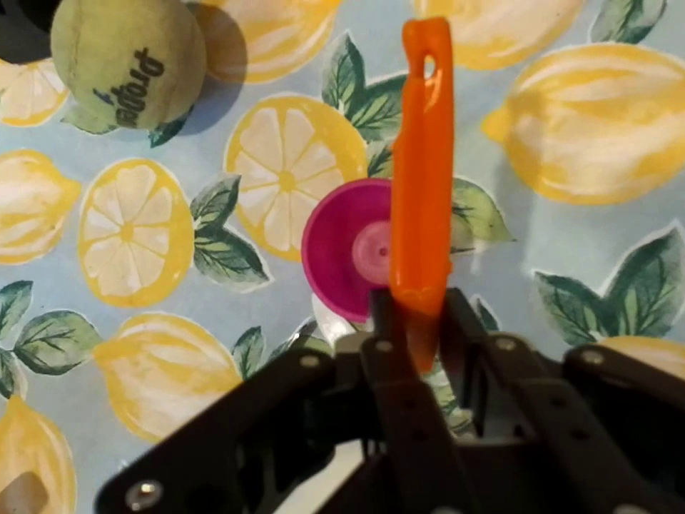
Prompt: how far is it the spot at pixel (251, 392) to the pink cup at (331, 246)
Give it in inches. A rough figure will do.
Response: 5 inches.

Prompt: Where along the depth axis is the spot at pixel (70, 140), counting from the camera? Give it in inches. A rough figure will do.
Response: 11 inches.

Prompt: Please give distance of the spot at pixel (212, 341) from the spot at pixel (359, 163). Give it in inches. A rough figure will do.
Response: 5 inches.

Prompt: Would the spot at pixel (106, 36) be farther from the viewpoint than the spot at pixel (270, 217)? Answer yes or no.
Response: No.

